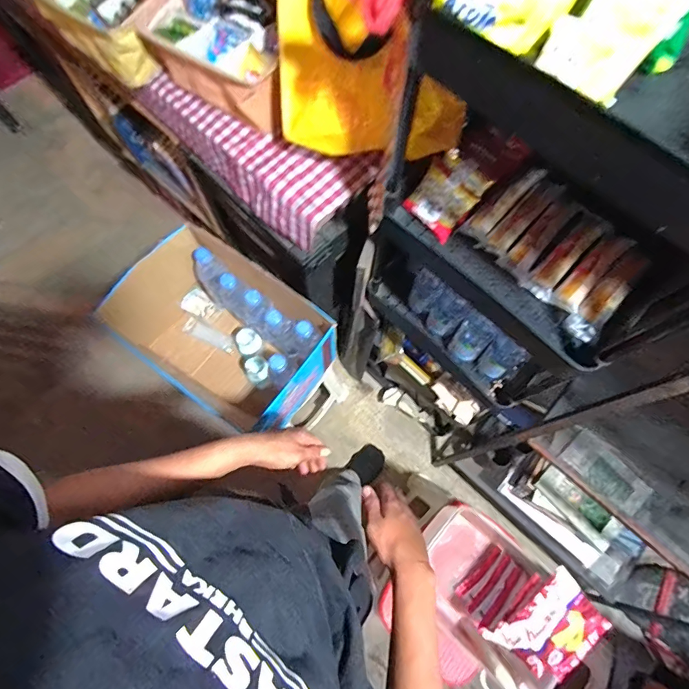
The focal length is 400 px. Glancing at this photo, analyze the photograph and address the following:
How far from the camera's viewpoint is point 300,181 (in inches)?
28.02

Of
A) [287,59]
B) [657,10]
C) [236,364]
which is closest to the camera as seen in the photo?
[657,10]

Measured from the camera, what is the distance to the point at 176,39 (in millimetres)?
717

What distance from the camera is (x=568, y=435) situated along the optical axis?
113.6 centimetres

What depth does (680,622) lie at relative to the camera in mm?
1140

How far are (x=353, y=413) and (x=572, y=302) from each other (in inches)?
36.36

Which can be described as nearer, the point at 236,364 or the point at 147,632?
the point at 147,632

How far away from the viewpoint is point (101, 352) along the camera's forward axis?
1.488 meters

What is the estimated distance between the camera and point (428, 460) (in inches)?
54.10

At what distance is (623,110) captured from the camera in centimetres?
39.9

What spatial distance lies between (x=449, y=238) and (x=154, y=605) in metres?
0.616

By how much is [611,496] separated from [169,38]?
1.459 metres

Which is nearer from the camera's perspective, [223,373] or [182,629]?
[182,629]

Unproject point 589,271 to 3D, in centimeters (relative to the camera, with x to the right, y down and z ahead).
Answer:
(37.7, -11.2, 61.7)

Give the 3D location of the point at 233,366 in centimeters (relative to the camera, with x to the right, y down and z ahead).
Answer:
(-28.5, 5.5, 102.4)

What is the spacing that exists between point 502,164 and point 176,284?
2.410 feet

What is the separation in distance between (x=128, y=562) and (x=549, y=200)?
0.747 metres

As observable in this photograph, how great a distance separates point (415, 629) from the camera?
1.448ft

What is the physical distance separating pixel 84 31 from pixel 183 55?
0.629ft

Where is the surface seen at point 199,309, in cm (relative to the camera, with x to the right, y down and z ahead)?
(-38.4, -9.3, 106.1)

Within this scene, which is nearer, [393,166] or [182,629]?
[182,629]

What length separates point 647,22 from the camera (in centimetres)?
36.4

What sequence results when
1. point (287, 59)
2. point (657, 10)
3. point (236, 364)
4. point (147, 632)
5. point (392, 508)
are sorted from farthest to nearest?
point (236, 364) > point (287, 59) > point (392, 508) > point (657, 10) > point (147, 632)
